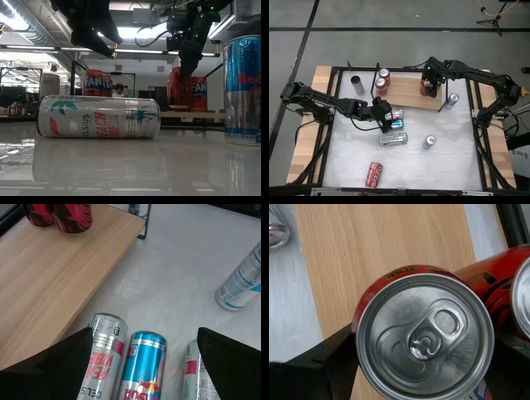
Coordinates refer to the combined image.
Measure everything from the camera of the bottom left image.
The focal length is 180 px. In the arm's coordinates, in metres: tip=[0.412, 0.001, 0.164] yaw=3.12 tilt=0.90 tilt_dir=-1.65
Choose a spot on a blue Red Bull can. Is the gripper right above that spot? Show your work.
Blue Red Bull can: pixel (143, 367)
Going straight down, the gripper lands at: (130, 371)
Offset right in the picture ≈ 0.016 m
Offset up in the picture ≈ 0.003 m
Picture right, in the arm's axes = (cos(yaw), sin(yaw)) = (cos(3.12), sin(3.12)) = (-1.000, 0.022)
Picture up, in the arm's axes = (-sin(yaw), cos(yaw)) = (-0.022, -1.000)
Move = offset right × picture right + offset up × picture up = 0.016 × (-1.000, 0.022) + 0.003 × (-0.022, -1.000) = (-0.016, -0.003) m
New position = tip + move = (0.412, 0.001) + (-0.016, -0.003) = (0.396, -0.002) m
Length of the move = √((-0.016)² + (-0.003)²) = 0.016 m
Lined up (within 0.02 m)? 0.016 < 0.02, so yes
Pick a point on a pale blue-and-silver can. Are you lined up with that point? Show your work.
Pale blue-and-silver can: pixel (256, 269)
Going straight down, the gripper lands at: (130, 371)
Offset right in the picture ≈ 0.166 m
Offset up in the picture ≈ 0.119 m
Picture right, in the arm's axes = (cos(yaw), sin(yaw)) = (cos(3.12), sin(3.12)) = (-1.000, 0.022)
Picture up, in the arm's axes = (-sin(yaw), cos(yaw)) = (-0.022, -1.000)
Move = offset right × picture right + offset up × picture up = 0.166 × (-1.000, 0.022) + 0.119 × (-0.022, -1.000) = (-0.169, -0.115) m
New position = tip + move = (0.412, 0.001) + (-0.169, -0.115) = (0.243, -0.114) m
Length of the move = √((-0.169)² + (-0.115)²) = 0.204 m
Lined up (within 0.02 m)? 0.204 ≥ 0.02, so no
